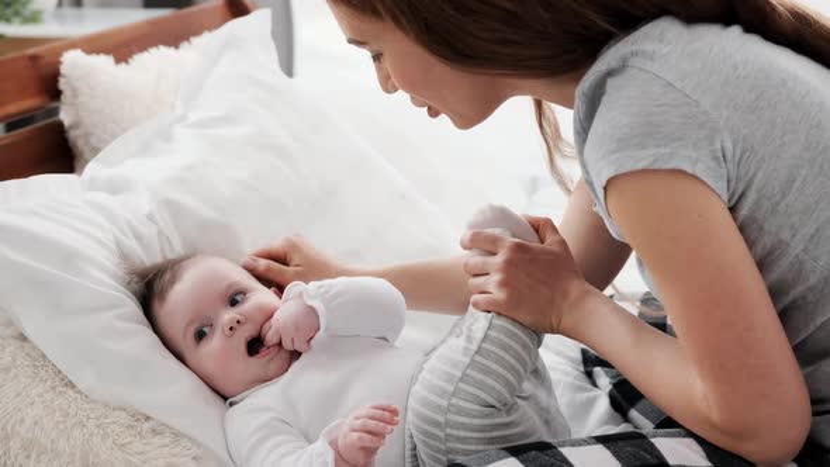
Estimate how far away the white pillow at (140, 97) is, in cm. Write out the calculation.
Endpoints: (60, 58), (196, 58)
Actual size ~ 23.6 cm
Apparent size = 196 - 60 = 136 px
Focal length ~ 910 px
Depth = focal length * actual size / apparent size = 910 * 23.6 / 136 = 157.9 cm
